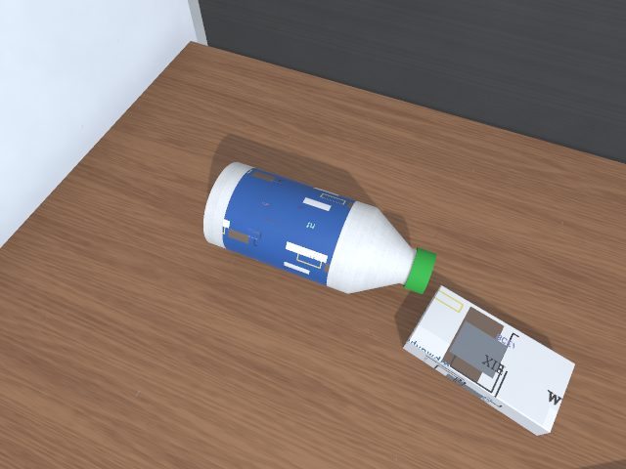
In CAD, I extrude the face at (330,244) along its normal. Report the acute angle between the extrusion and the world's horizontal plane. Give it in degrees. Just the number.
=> 54
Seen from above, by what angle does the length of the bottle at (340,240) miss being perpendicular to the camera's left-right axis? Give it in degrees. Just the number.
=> 70
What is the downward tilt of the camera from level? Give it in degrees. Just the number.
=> 59
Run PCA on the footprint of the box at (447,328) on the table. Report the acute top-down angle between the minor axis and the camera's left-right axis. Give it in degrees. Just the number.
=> 57
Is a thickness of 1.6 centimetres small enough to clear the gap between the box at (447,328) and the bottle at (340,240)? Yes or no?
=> No.
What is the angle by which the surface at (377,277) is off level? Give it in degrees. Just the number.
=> 73
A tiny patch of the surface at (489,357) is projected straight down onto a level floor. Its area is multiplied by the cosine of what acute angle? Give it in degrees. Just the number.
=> 0
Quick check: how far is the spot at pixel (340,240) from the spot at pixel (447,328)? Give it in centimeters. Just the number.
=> 9.6
